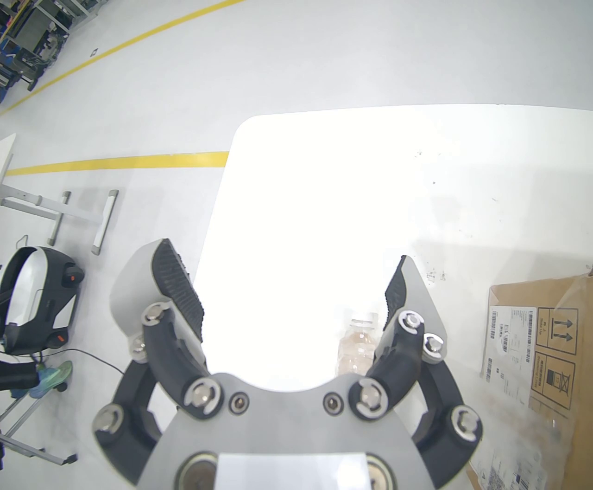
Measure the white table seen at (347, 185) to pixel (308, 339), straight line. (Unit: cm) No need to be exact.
26cm

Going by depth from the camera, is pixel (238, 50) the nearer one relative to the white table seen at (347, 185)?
No

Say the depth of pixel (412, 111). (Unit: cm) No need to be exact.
Its depth is about 36cm.

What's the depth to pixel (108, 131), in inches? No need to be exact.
Roughly 70in.

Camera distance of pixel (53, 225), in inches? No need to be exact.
About 70in.

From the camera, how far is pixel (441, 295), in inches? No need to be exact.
The depth is 12in.

